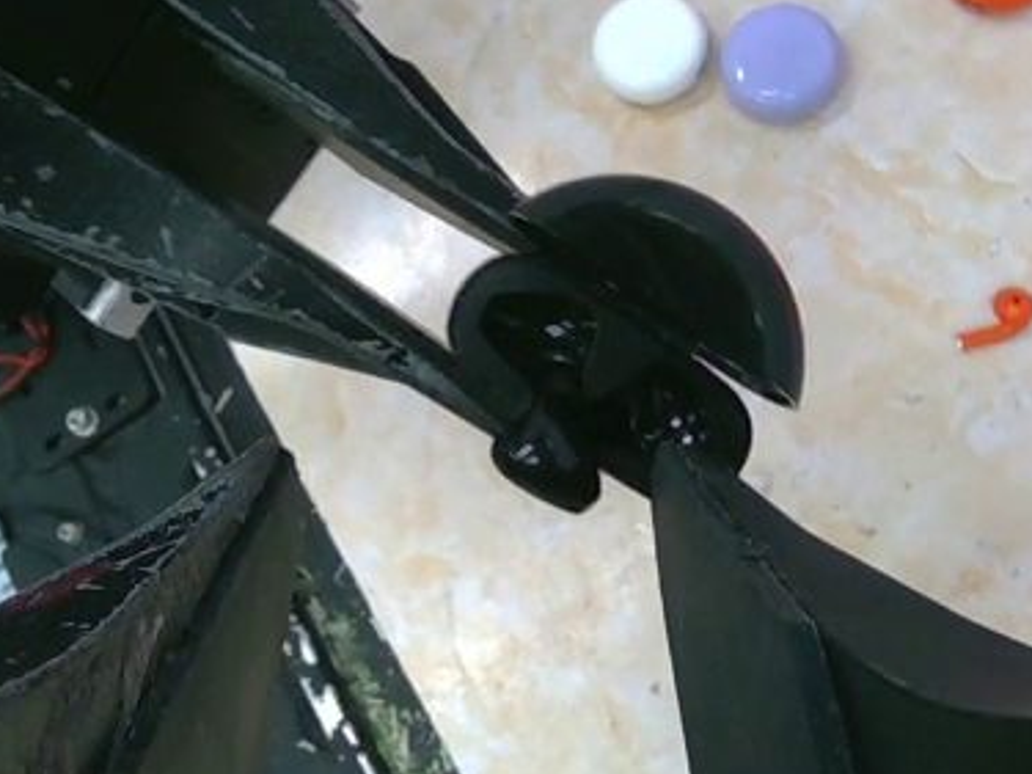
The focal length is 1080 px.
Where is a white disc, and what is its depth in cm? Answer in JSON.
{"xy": [653, 39], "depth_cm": 45.6}
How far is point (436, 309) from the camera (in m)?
0.475
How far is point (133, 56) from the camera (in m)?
0.169
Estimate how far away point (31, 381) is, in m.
0.506
